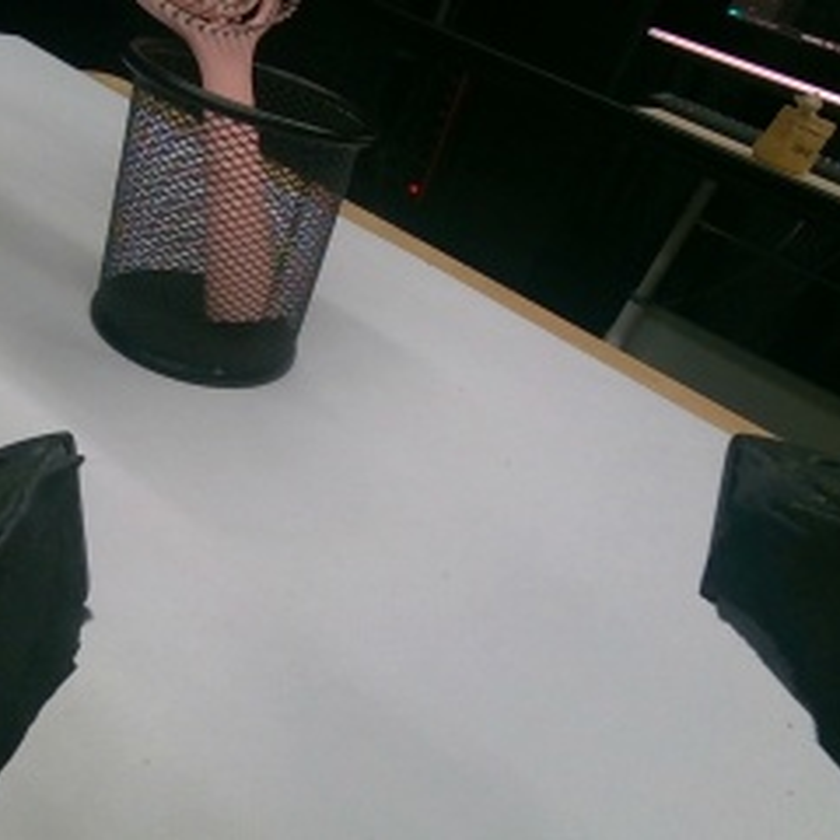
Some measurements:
<question>To spot the cup near the beginning of an edge-to-edge sweep of the photo, should the sweep begin at the left or right edge?</question>
<answer>Left</answer>
<question>If a pan meant to centre the cup went the wrong way, which edge of the view would the cup drift toward, left or right?</question>
<answer>Left</answer>
